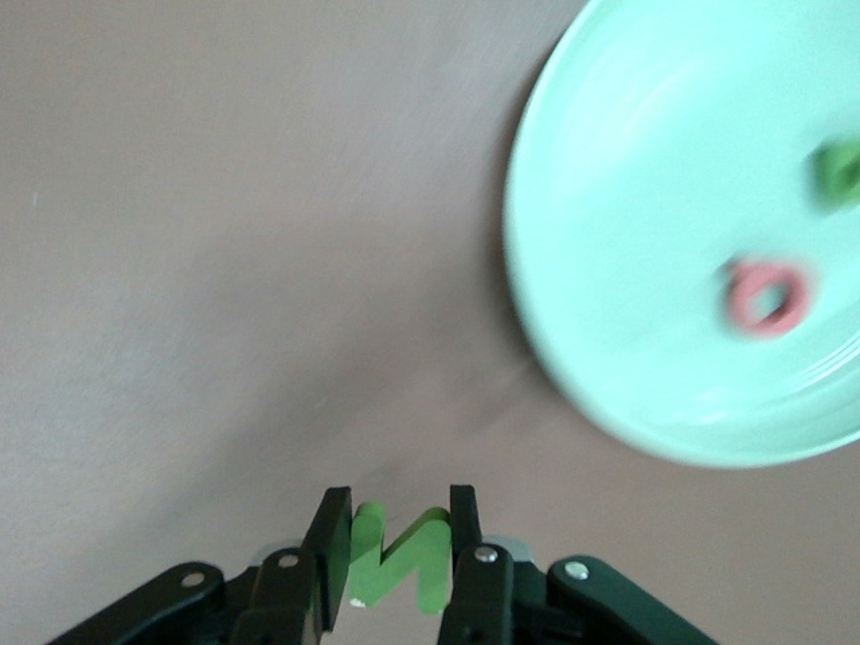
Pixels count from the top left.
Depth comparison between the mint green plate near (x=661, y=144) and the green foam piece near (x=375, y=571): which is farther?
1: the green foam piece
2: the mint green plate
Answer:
2: the mint green plate
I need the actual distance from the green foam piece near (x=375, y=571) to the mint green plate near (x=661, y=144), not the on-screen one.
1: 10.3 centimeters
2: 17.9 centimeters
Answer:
2: 17.9 centimeters
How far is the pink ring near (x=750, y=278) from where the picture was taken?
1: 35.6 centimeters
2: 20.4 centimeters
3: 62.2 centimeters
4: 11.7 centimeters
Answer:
2: 20.4 centimeters
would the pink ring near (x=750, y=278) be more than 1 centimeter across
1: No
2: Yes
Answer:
2: Yes
